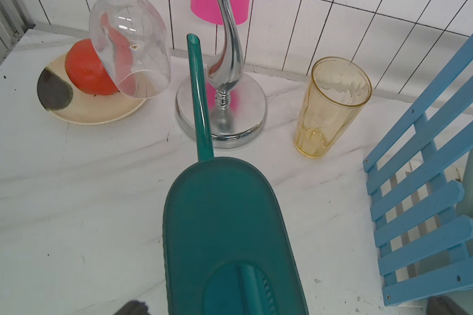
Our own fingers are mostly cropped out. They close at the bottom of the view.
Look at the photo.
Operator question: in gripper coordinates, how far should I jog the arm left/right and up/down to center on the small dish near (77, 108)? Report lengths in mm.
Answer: 285mm to the left; 56mm down
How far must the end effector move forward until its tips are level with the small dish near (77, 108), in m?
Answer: approx. 0.338m
